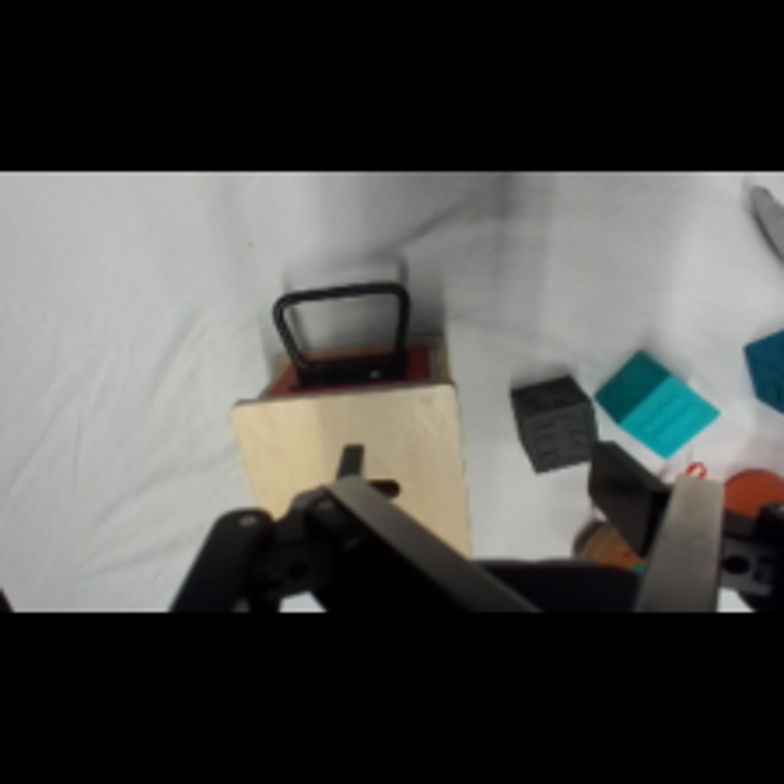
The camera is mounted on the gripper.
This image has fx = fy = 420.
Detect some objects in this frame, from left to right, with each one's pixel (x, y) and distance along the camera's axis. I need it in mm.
- black cube: [558, 428]; 348 mm
- brown round object: [600, 544]; 419 mm
- teal cube: [645, 397]; 337 mm
- orange round object: [750, 491]; 408 mm

